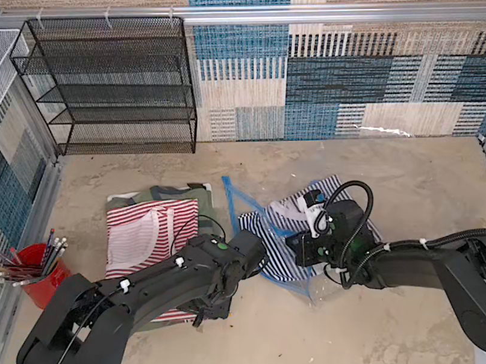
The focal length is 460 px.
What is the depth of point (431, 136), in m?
1.268
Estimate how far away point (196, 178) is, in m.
1.151
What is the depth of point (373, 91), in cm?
115.5
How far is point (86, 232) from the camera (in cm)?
106.1
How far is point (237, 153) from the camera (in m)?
1.232
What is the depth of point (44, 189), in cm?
120.6
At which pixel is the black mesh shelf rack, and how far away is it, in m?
(108, 81), 1.112 m
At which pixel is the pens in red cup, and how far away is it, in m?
(14, 272), 0.871 m
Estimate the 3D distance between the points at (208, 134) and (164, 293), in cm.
74.7
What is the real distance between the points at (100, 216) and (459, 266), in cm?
81.4
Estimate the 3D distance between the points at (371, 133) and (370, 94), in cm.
13.2
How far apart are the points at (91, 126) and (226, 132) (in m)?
0.357
